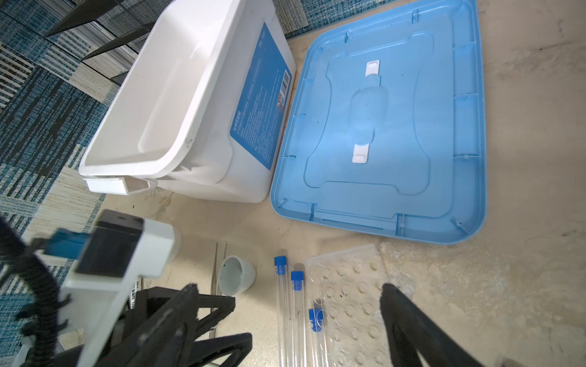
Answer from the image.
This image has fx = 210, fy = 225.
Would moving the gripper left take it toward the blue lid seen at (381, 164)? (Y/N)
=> N
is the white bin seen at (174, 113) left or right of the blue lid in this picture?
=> left
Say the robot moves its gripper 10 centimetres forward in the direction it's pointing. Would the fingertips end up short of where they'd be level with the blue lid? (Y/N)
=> Y
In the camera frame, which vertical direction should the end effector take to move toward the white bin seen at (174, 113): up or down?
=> up
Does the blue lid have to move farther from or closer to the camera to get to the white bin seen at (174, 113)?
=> farther
